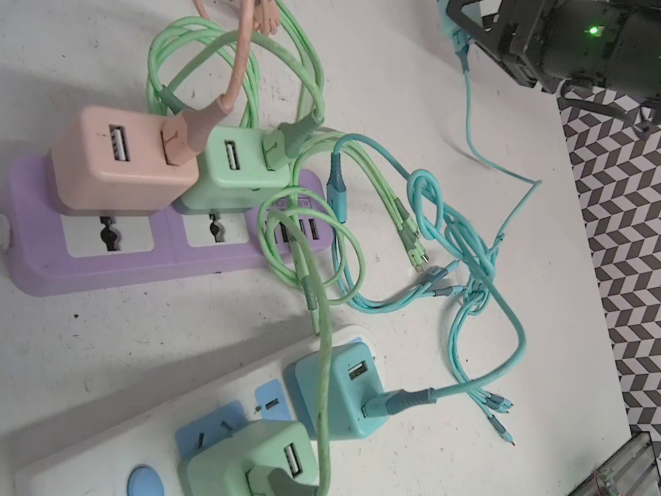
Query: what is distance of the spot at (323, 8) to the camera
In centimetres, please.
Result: about 38.9 centimetres
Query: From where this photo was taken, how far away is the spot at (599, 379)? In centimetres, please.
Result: about 58.2 centimetres
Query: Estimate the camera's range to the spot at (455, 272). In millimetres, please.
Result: about 415 millimetres
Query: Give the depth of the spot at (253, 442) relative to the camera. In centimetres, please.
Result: about 17.5 centimetres
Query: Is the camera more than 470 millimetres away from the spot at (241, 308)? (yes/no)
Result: no
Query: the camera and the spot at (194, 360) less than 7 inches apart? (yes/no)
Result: no
